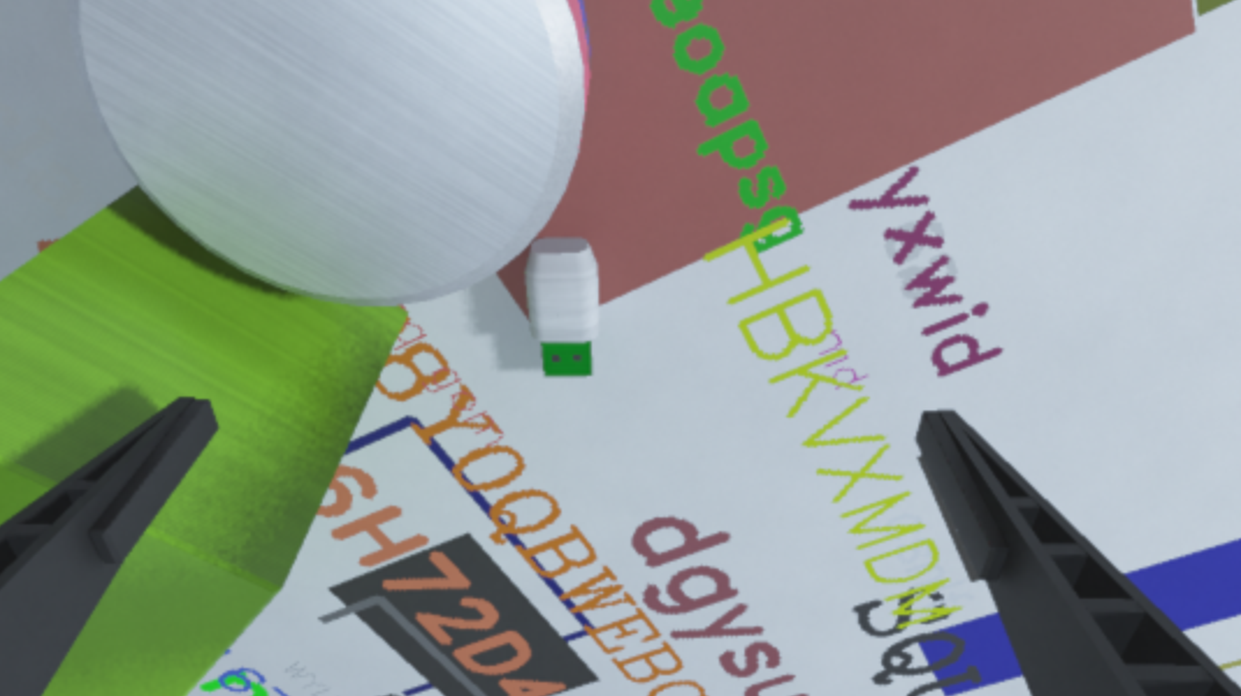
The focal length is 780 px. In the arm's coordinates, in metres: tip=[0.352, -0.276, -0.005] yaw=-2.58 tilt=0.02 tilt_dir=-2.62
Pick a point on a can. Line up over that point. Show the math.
Can: pixel (330, 42)
Spot straight below the gripper: (584, 225)
Error right in the image ≈ -0.039 m
Error up in the image ≈ 0.047 m
Image right, in the arm's axes = (cos(yaw), sin(yaw)) = (cos(-2.58), sin(-2.58)) = (-0.846, -0.533)
Image up, in the arm's axes = (-sin(yaw), cos(yaw)) = (0.533, -0.846)
Move = error right × image right + error up × image up = -0.039 × (-0.846, -0.533) + 0.047 × (0.533, -0.846) = (0.058, -0.019) m
Target = tip + move = (0.352, -0.276) + (0.058, -0.019) = (0.410, -0.295) m
Distance to move = √(0.058² + (-0.019)²) = 0.061 m
Lined up before the move (within 0.02 m)? 0.061 ≥ 0.02, so no
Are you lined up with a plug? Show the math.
Plug: pixel (562, 305)
Spot straight below the gripper: (584, 225)
Error right in the image ≈ -0.005 m
Error up in the image ≈ -0.016 m
Image right, in the arm's axes = (cos(yaw), sin(yaw)) = (cos(-2.58), sin(-2.58)) = (-0.846, -0.533)
Image up, in the arm's axes = (-sin(yaw), cos(yaw)) = (0.533, -0.846)
Move = error right × image right + error up × image up = -0.005 × (-0.846, -0.533) + (-0.016) × (0.533, -0.846) = (-0.004, 0.016) m
Target = tip + move = (0.352, -0.276) + (-0.004, 0.016) = (0.348, -0.260) m
Distance to move = √((-0.004)² + 0.016²) = 0.016 m
Lined up (within 0.02 m)? 0.016 < 0.02, so yes
